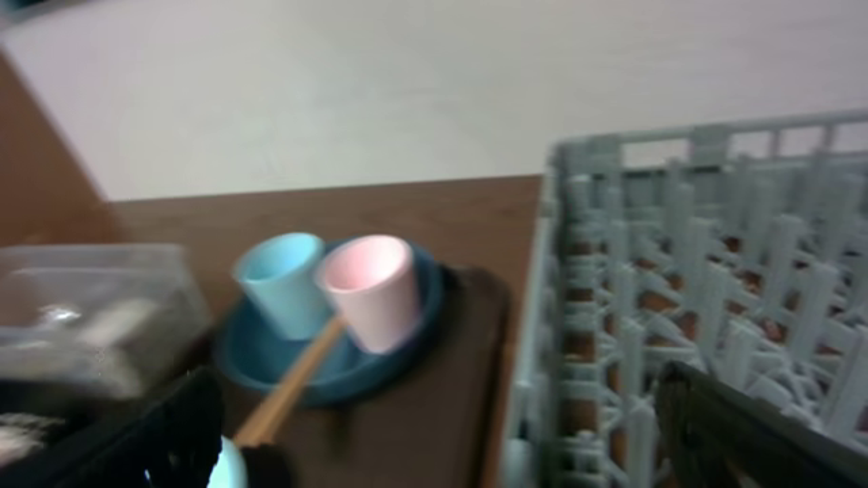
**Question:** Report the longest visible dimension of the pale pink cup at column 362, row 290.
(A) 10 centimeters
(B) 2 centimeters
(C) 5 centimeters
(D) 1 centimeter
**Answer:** (A) 10 centimeters

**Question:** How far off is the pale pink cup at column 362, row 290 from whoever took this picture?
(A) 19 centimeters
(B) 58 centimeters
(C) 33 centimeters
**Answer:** (C) 33 centimeters

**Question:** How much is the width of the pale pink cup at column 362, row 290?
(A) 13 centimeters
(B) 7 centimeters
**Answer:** (B) 7 centimeters

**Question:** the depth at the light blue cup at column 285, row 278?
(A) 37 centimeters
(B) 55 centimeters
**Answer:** (A) 37 centimeters

